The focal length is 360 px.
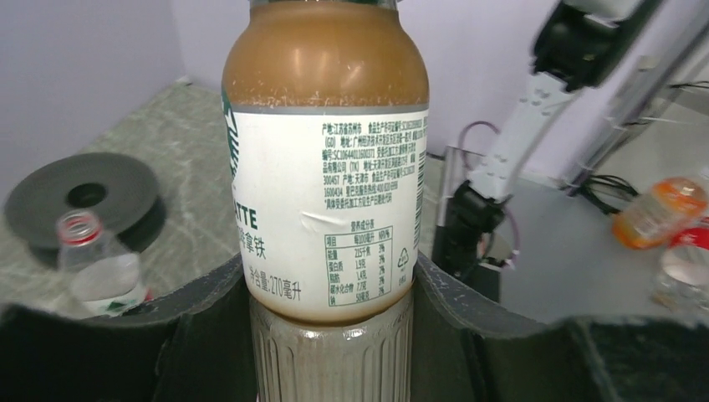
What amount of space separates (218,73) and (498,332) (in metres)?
1.00

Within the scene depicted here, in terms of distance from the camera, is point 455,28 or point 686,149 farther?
point 686,149

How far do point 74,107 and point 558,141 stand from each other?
998 mm

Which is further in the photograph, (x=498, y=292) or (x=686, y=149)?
(x=686, y=149)

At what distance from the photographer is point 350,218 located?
0.263 ft

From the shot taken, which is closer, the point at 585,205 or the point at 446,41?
the point at 446,41

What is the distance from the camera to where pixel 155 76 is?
0.84 meters

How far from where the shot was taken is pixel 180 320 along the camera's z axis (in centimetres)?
6.6

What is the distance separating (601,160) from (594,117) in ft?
0.31

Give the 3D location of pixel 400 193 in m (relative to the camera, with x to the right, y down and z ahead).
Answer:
(0.011, -0.002, 0.085)

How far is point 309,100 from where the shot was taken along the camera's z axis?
0.07 metres

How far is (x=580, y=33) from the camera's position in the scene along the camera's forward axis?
401 millimetres

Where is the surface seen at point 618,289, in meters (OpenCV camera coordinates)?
(0.500, 0.162, 0.674)

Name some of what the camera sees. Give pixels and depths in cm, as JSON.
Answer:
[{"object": "amber-brown plastic bottle", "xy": [326, 76], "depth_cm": 7.1}]

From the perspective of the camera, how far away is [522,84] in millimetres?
749

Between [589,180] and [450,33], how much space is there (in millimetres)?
480

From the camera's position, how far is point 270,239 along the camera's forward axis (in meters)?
0.08

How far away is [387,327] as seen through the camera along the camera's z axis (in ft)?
0.32
